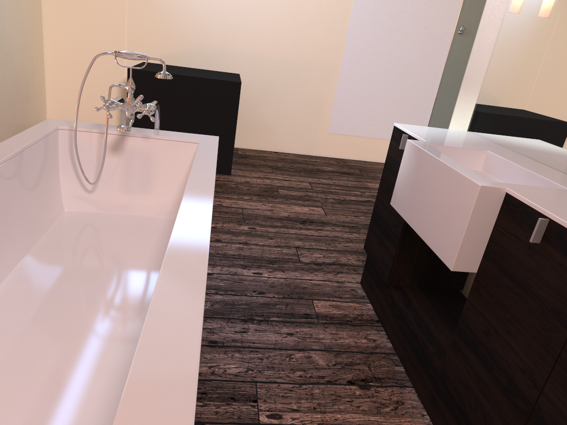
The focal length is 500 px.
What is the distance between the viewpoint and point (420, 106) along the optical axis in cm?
539

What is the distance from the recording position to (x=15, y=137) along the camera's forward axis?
1991 millimetres

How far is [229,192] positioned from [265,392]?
2.26m

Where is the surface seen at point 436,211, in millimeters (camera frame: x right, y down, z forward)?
(491, -2, 1613)

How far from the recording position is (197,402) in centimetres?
167

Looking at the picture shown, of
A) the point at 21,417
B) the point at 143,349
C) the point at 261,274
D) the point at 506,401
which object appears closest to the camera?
the point at 143,349

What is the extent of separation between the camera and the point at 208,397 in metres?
1.70

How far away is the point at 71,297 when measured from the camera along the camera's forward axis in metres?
1.62

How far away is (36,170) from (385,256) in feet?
4.94

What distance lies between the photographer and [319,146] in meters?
5.45

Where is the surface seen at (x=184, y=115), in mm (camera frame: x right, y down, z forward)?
(-793, -780, 4089)

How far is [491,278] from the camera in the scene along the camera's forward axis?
4.62 feet

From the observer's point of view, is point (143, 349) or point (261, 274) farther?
point (261, 274)

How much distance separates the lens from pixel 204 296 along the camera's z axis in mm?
1009

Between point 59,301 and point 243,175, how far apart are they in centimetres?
286

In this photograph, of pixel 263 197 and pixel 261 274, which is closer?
pixel 261 274

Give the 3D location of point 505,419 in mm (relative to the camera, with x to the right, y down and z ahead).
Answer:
(574, 535, 1280)

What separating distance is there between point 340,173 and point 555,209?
3.66m

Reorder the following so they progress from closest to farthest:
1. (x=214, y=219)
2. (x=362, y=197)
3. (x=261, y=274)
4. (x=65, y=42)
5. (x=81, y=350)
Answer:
(x=81, y=350) → (x=261, y=274) → (x=214, y=219) → (x=362, y=197) → (x=65, y=42)

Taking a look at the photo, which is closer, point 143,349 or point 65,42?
point 143,349

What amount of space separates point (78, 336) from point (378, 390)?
1.07 m

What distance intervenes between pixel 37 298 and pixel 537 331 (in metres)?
1.44

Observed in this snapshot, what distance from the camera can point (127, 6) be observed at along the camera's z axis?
15.7 ft
